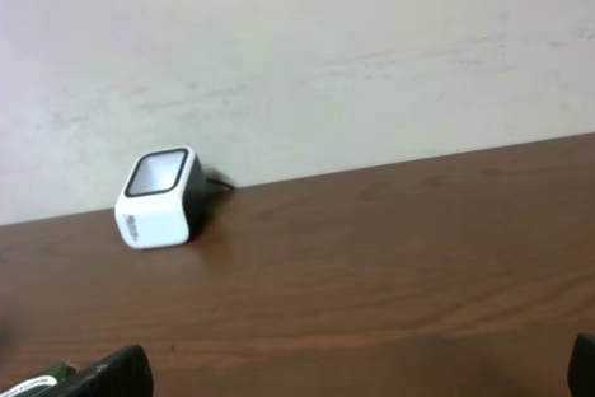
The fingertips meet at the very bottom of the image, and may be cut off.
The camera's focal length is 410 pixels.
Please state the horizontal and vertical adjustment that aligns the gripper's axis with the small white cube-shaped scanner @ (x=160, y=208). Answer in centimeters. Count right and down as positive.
-22.2, 10.6
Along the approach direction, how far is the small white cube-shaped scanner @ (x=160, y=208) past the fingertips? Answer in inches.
14.5
